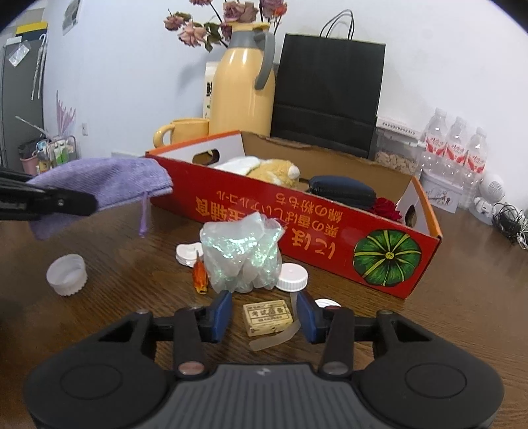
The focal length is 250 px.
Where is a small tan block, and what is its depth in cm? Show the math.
Pixel: (268, 316)
Endpoints: (265, 301), (270, 334)
Size in the image = √((270 − 265)² + (334 − 301)²) = 33 px
True size ≈ 2.3 cm
Distance = focal length × true size / size in the image = 250 × 2.3 / 33 = 17.4 cm
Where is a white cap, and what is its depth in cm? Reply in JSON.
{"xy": [292, 279], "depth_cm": 19.3}
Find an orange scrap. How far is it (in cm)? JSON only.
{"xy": [200, 277], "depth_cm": 18.7}
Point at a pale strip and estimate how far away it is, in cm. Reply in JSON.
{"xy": [275, 338], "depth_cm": 15.2}
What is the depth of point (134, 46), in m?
0.73
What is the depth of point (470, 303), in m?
0.20
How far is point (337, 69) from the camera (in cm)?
44.1
